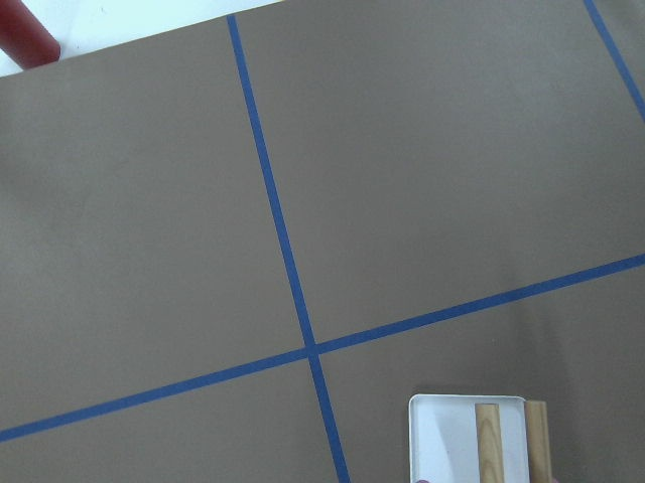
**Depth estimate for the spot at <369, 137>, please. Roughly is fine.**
Approximately 50 centimeters.

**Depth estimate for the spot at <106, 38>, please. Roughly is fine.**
Approximately 69 centimeters.

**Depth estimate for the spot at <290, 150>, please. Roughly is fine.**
Approximately 51 centimeters.

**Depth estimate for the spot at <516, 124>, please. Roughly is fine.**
Approximately 50 centimeters.

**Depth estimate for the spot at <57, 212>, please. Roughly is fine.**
Approximately 50 centimeters.

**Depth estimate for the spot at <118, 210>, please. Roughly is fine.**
Approximately 50 centimeters.

